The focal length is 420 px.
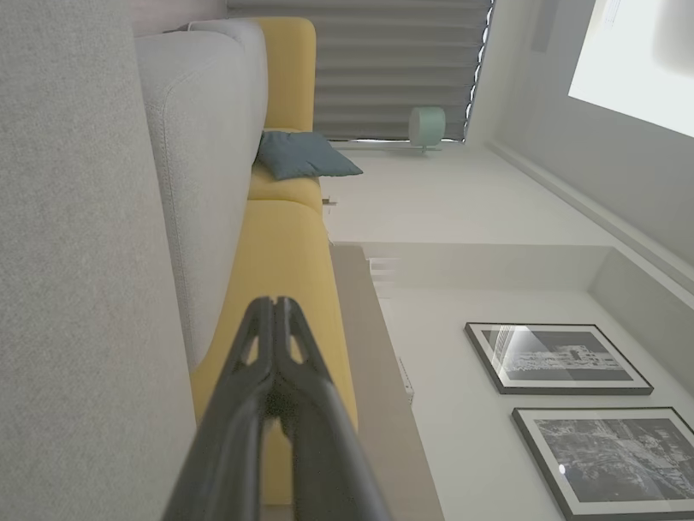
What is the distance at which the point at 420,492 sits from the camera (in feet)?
3.44

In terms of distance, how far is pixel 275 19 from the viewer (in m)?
2.61

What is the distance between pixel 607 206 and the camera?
273.4 centimetres

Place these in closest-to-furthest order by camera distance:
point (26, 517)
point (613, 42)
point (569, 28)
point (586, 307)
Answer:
point (26, 517) < point (586, 307) < point (613, 42) < point (569, 28)

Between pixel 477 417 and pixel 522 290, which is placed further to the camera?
pixel 522 290

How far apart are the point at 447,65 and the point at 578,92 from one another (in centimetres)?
111.0

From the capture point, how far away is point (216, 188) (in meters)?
0.77

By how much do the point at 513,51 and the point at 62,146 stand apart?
411.3cm

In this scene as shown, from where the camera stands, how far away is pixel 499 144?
12.738 ft

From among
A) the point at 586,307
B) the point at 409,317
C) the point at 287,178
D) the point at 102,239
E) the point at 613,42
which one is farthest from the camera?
the point at 613,42

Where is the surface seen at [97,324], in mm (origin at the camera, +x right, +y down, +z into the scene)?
(-161, 41, 246)

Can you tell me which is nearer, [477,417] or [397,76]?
[477,417]

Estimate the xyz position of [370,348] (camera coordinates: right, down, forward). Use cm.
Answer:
(7.7, 30.8, 149.4)

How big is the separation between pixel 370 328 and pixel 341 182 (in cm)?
152.7

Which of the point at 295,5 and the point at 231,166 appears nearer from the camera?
the point at 231,166

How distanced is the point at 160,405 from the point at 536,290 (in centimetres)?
238.2

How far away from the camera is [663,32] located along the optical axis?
2.40 metres

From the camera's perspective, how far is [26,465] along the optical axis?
0.577 feet

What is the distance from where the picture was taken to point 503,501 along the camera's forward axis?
1.33 metres

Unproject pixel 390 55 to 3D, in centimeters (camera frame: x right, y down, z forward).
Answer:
(34.3, -167.4, 356.2)

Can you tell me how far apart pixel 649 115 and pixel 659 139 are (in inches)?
6.22

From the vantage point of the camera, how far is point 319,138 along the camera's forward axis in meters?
2.26

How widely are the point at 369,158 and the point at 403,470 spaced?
2.71 meters
